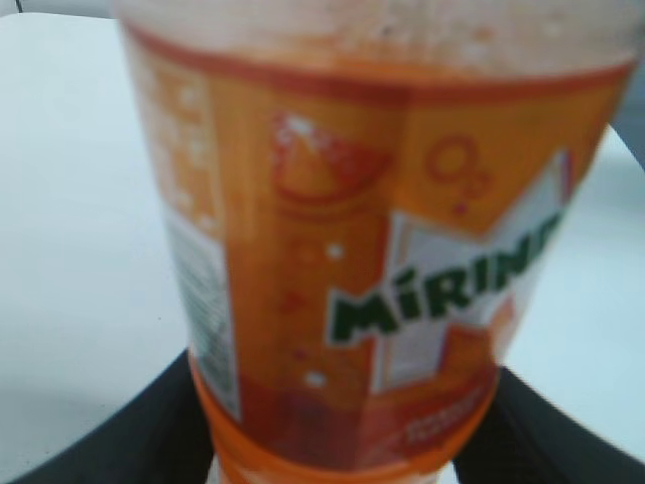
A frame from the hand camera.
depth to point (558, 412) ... 3.3 inches
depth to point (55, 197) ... 10.7 inches
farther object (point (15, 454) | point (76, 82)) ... point (76, 82)
